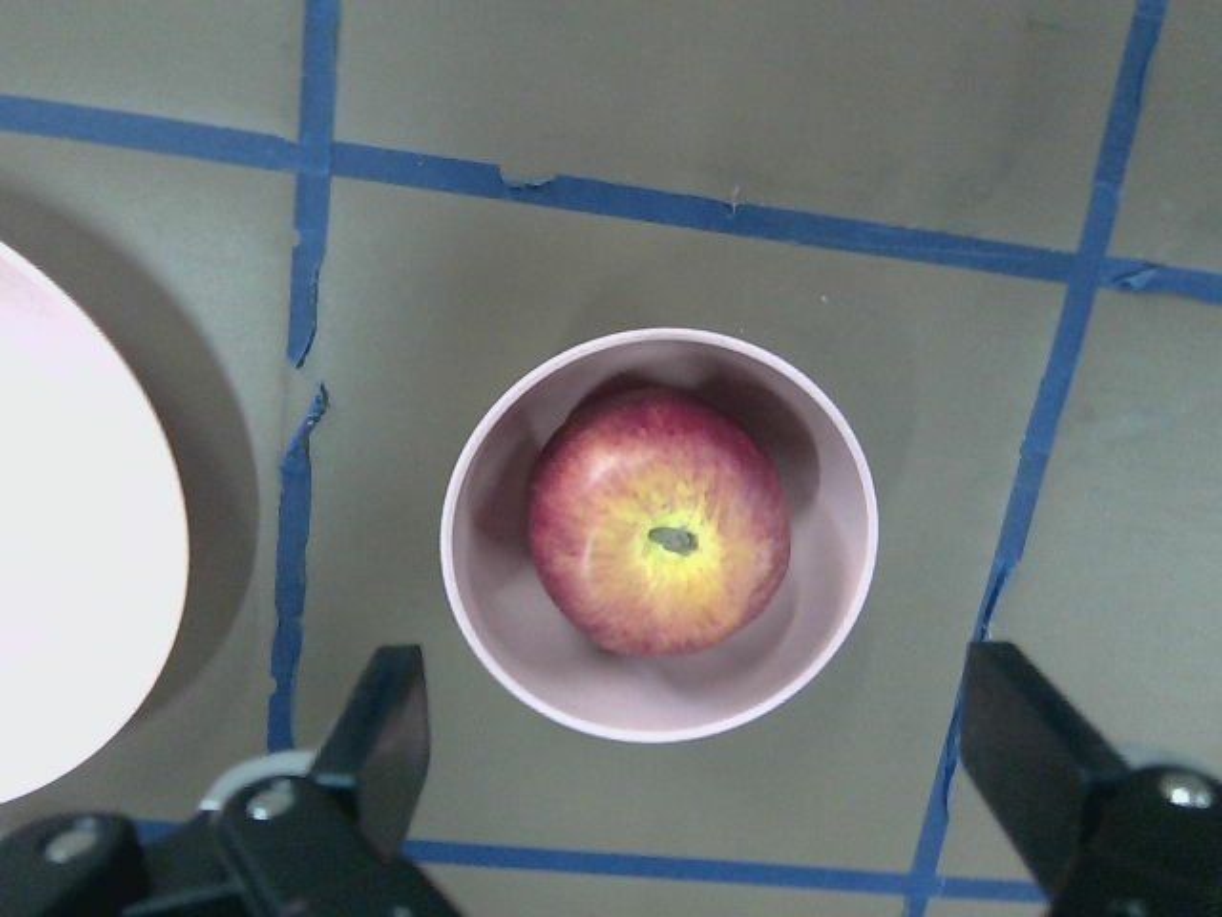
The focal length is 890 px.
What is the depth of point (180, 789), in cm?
31.1
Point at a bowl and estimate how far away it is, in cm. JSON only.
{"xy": [631, 698], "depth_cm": 26.7}
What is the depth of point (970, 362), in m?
0.294
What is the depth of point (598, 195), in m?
0.272
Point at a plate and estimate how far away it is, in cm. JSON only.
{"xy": [96, 553], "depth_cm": 28.3}
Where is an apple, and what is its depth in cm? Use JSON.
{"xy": [659, 516], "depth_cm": 22.7}
